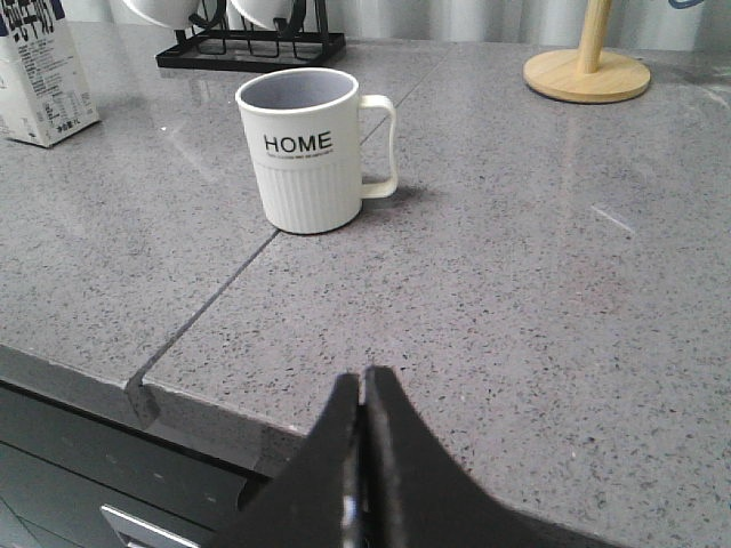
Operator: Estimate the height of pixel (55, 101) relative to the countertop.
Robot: 4.1 cm.
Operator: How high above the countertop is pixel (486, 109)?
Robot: 0.0 cm.
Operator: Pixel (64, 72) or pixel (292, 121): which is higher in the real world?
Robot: Pixel (292, 121).
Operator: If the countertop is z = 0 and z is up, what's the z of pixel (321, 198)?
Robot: 3.2 cm.
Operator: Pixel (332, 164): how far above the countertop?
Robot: 5.6 cm.
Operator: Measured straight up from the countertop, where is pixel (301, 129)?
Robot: 8.5 cm.
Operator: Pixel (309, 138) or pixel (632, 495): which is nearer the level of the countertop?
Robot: Pixel (632, 495).
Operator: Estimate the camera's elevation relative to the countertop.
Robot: 23.2 cm.
